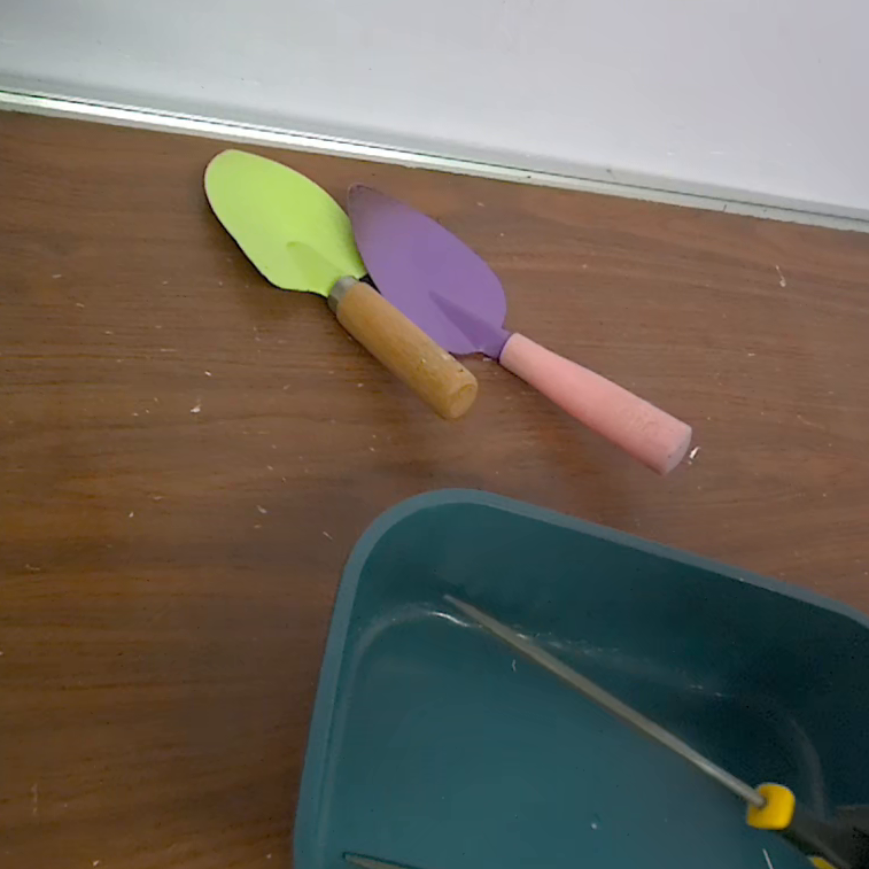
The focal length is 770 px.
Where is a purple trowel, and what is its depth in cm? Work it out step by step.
Pixel: (435, 277)
Edges: (348, 209), (668, 470)
Size in pixels = sqrt((668 - 348)**2 + (470 - 209)**2) = 413 px
Physical size ~ 20.9 cm
Depth = focal length * physical size / size in pixels = 770 * 20.9 / 413 = 39.0 cm
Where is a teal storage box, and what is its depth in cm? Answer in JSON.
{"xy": [473, 775], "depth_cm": 29.7}
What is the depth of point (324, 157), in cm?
44.0
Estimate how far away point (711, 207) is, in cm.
56.2
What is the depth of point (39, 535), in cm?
28.9
